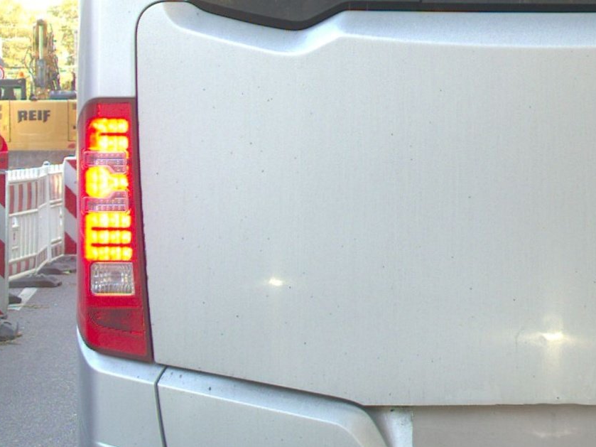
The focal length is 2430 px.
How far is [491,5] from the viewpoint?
625 cm

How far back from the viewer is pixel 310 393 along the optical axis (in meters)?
6.32

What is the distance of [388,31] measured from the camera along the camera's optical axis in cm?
684

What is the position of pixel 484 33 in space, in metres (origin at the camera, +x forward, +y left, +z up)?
(6.25, -0.48, 0.48)

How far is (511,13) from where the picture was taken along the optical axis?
628 cm

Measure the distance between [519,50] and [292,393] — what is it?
3.47ft

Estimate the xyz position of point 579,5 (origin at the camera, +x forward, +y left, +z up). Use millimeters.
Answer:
(6216, -722, 556)

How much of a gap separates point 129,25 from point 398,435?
1262 mm

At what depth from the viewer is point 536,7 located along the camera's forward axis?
624 centimetres

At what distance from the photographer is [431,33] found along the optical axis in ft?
20.6

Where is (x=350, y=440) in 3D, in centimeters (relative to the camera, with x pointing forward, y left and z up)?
(629, -14, -56)

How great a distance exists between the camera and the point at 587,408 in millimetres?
6294

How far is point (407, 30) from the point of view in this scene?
6246 mm

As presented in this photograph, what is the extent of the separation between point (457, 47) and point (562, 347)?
81 centimetres

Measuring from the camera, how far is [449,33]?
20.5 feet
